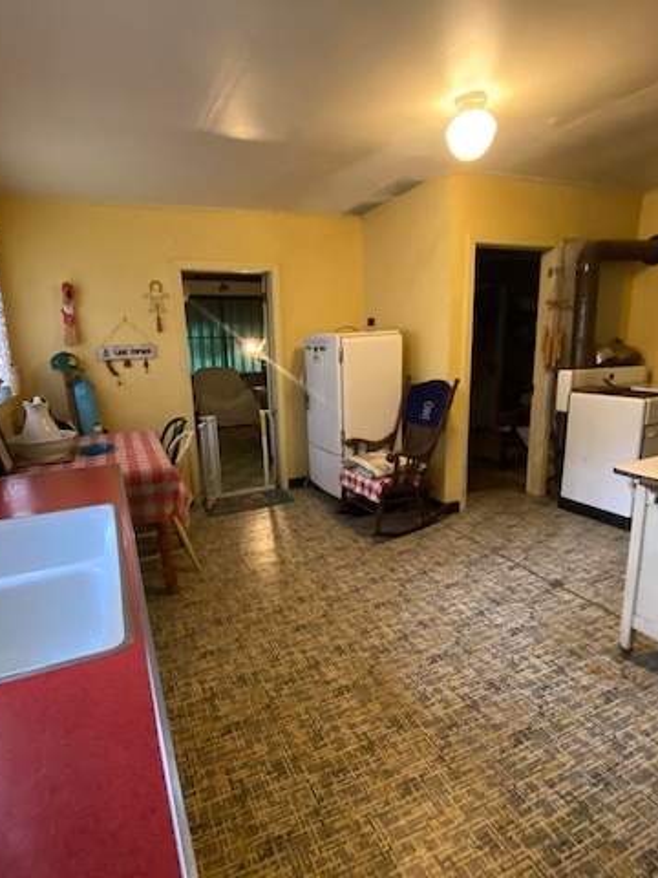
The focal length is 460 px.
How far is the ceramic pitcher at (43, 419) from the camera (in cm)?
254.5
